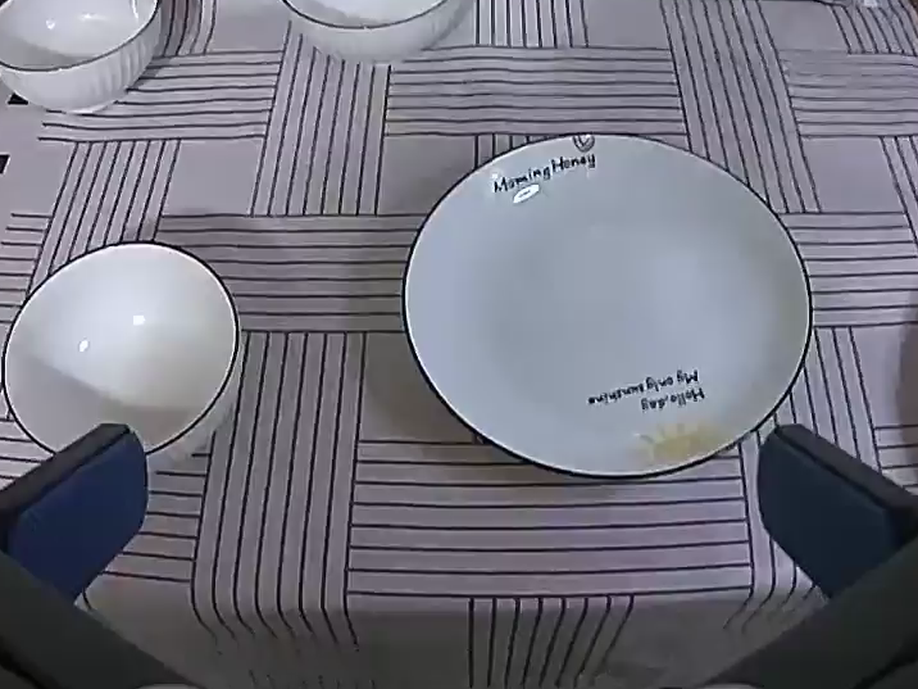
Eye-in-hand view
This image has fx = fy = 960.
Which horizontal direction does the small white bowl at 49,40 take toward the large white plate at 605,300 in this image, right or left? -> right
In the photo, compared with the small white bowl at 49,40, is the large white plate at 605,300 down or up? -> down
From this view, does the large white plate at 605,300 appear narrower than 11cm? Yes or no? -> no
